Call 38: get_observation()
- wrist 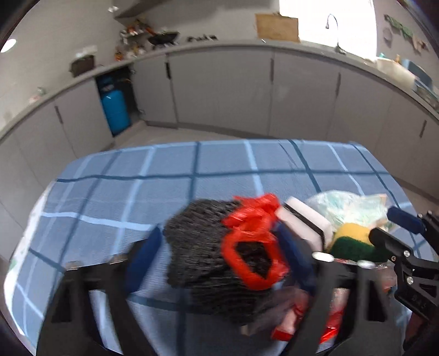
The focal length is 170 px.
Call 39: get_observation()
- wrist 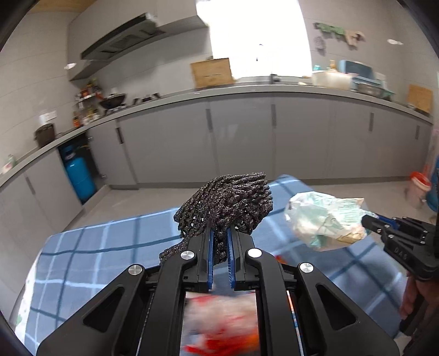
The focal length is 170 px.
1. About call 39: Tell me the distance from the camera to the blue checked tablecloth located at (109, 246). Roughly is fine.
34 cm
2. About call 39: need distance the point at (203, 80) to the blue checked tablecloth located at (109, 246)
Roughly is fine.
143 cm
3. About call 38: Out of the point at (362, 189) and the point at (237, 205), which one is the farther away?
The point at (362, 189)
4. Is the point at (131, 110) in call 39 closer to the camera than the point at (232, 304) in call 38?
No
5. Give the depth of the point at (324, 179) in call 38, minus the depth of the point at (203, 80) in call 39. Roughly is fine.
-104 cm
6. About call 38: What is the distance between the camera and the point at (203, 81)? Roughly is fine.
110 cm
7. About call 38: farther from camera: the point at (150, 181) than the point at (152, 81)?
No
